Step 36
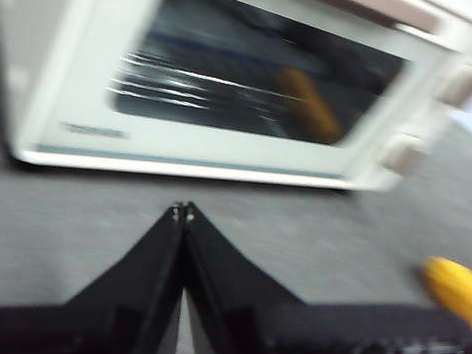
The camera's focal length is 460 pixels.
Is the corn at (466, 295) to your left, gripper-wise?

no

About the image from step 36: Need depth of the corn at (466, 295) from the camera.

about 375 mm

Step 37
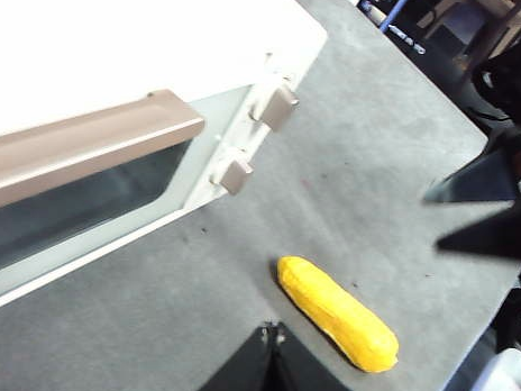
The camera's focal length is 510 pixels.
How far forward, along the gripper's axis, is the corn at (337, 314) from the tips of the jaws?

about 284 mm

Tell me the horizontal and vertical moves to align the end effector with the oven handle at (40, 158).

left 88 mm, up 31 mm

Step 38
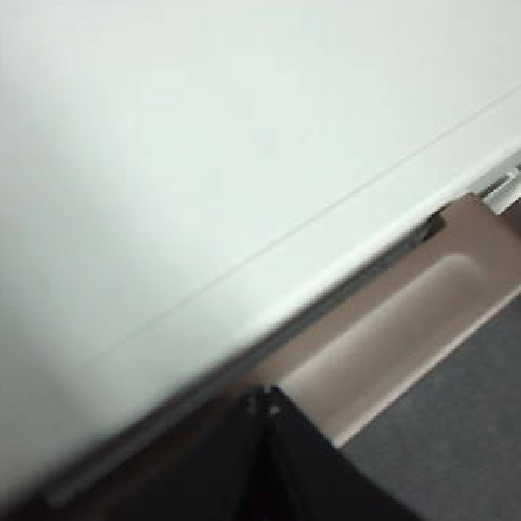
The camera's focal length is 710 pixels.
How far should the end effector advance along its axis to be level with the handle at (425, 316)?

about 37 mm

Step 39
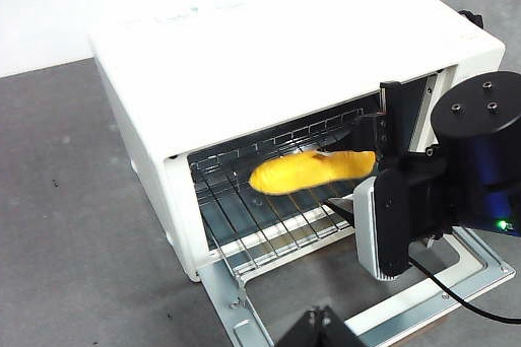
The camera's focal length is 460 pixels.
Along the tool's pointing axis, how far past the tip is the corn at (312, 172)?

about 340 mm

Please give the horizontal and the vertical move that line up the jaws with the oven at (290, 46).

left 27 mm, up 80 mm

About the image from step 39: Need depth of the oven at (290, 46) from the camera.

about 427 mm

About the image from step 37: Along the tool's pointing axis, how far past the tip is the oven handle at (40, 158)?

about 86 mm

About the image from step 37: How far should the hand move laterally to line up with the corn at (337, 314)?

right 55 mm

